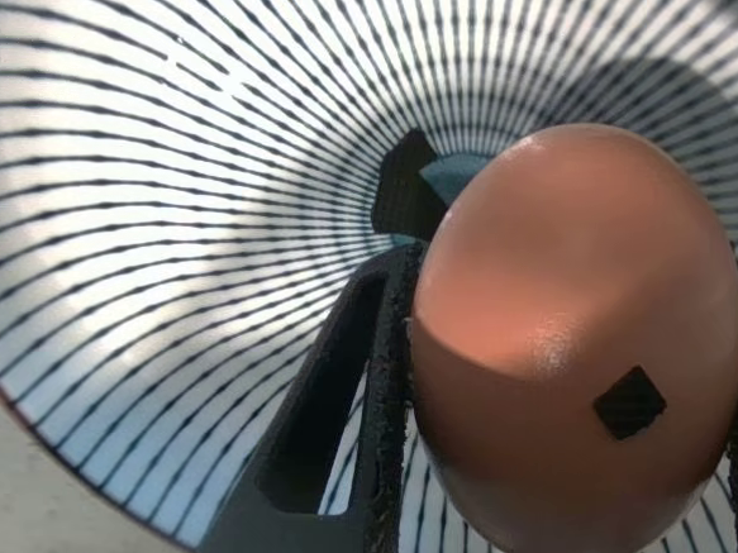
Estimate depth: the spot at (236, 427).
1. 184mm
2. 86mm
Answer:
1
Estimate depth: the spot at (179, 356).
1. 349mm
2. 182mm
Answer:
2
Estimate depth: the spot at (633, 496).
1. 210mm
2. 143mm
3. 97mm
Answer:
3
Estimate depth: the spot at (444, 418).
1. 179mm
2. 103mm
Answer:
2
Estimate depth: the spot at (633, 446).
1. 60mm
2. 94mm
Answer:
2
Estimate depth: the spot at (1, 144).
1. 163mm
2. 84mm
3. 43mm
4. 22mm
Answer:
1
